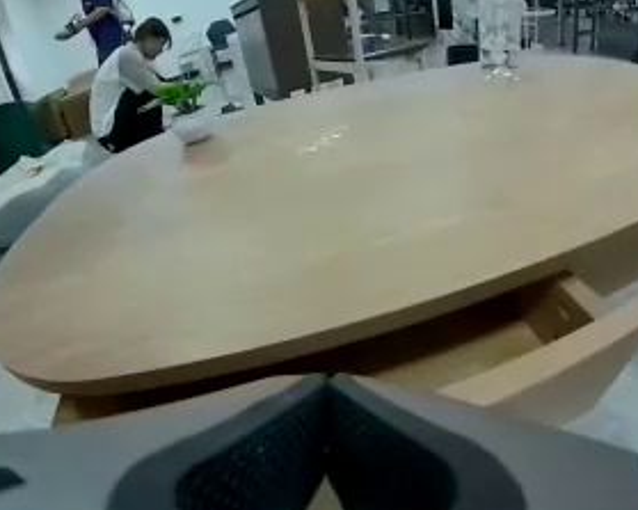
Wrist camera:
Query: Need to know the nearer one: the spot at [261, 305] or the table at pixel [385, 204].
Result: the spot at [261, 305]
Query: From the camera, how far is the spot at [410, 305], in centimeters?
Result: ~17.1 centimeters
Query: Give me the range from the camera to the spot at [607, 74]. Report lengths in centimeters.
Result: ~43.0 centimeters
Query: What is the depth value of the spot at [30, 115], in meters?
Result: ~2.342 meters
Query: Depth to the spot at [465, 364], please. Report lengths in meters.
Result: ~0.242 meters
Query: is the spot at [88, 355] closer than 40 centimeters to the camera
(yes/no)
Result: yes
